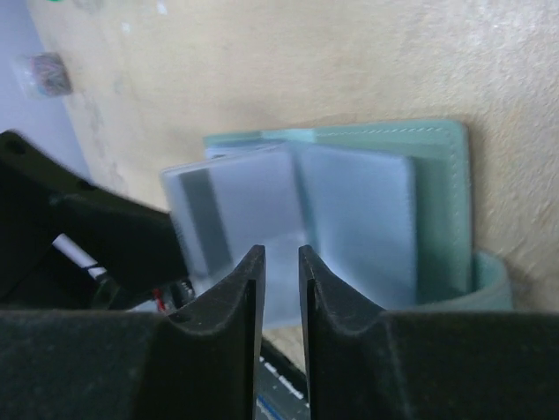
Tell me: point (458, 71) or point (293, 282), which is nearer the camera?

Point (458, 71) sits closer.

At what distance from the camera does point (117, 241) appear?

167 millimetres or so.

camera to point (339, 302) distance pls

84 millimetres.

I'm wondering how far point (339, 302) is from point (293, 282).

It's about 83 millimetres.

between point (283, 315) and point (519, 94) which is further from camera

Point (283, 315).

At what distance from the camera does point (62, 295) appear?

About 164 millimetres from the camera.

